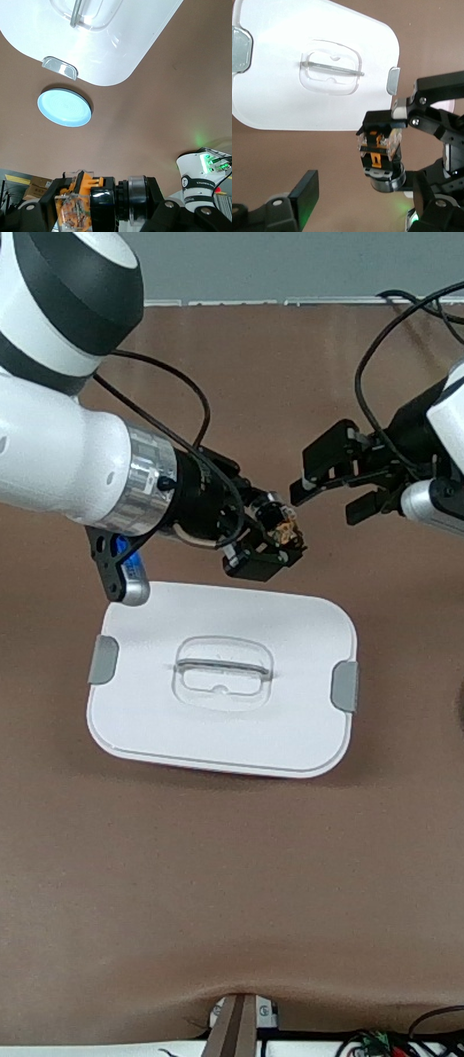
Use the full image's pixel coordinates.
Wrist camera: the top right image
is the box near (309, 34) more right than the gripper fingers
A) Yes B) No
B)
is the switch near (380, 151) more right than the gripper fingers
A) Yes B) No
A)
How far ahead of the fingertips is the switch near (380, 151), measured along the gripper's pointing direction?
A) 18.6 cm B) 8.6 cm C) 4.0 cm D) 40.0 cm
C)
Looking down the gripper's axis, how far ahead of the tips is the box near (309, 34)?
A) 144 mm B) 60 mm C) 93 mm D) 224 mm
D)
